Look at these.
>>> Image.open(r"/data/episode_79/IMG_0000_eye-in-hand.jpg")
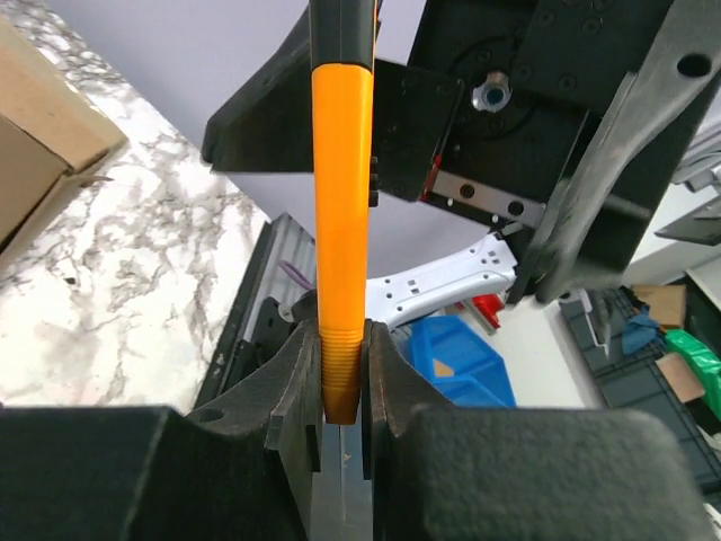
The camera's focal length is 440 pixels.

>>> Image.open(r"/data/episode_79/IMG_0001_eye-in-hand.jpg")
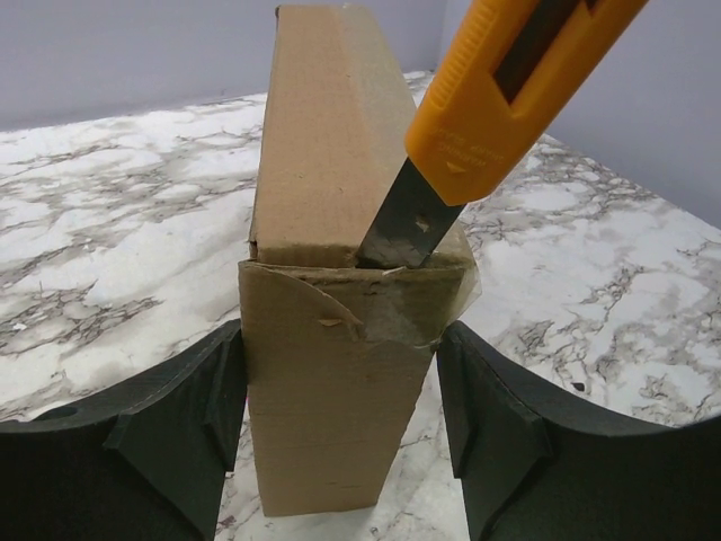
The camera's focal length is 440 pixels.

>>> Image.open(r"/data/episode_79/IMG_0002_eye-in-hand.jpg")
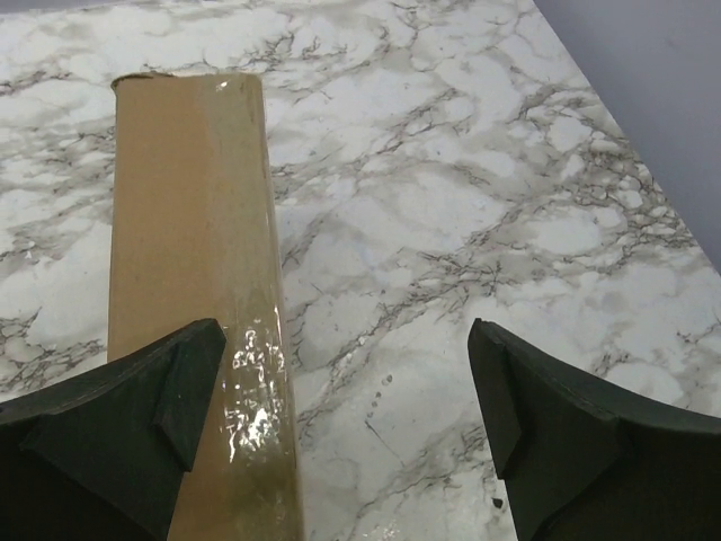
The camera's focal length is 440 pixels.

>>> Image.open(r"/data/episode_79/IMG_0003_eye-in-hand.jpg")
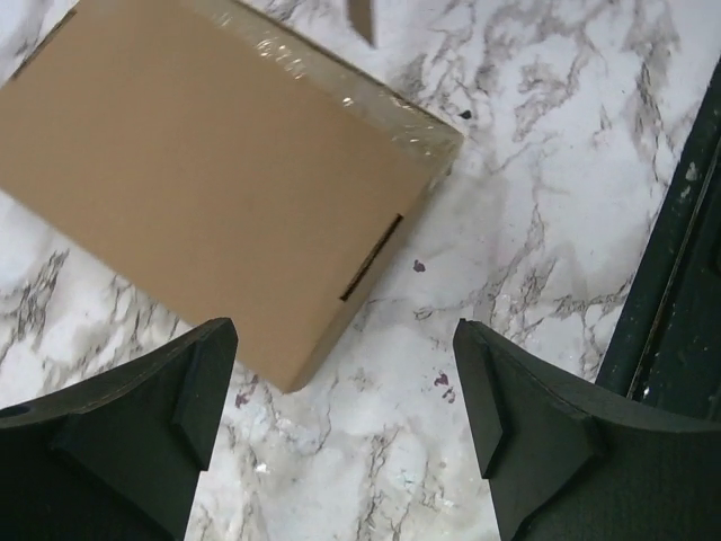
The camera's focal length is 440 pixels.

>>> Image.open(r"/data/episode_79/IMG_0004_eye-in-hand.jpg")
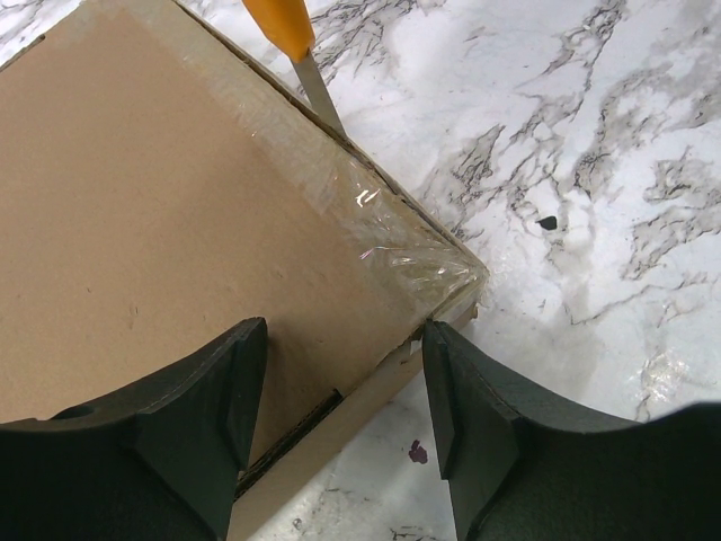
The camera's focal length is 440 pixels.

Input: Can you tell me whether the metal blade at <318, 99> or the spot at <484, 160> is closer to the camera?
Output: It looks like the metal blade at <318, 99> is nearer.
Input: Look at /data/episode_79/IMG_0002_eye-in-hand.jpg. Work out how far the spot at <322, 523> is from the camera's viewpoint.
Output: The depth is 30.8 cm.
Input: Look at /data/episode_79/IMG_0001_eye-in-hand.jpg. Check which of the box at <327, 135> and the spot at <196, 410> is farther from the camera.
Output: Probably the box at <327, 135>.
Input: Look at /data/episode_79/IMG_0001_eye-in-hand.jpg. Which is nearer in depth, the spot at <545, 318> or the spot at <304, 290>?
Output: The spot at <304, 290>, I think.
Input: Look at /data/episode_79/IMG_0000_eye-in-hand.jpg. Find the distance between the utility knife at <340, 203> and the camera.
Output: Looks like 11.3 cm.
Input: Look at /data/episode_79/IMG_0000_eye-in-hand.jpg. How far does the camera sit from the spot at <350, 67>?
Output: It's about 10.3 cm away.
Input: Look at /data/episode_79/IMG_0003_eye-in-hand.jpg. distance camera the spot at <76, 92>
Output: Estimated at 27.5 cm.
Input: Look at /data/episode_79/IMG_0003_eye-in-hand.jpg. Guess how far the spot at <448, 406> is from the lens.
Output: Estimated at 29.4 cm.
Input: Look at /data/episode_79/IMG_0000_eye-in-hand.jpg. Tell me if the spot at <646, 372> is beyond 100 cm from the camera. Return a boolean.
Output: true
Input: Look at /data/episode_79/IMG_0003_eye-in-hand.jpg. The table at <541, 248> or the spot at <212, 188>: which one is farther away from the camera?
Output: The table at <541, 248> is more distant.
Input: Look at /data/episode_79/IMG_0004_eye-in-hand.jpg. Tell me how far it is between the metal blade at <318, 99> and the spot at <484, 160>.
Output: ~10.4 cm
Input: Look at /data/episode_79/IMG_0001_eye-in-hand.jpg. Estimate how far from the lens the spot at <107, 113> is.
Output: Around 54.0 cm.
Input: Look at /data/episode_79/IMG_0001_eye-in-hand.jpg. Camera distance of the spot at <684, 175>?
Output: Around 52.9 cm.
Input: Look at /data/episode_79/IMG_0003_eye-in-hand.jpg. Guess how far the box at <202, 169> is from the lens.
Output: 26.2 cm or so.
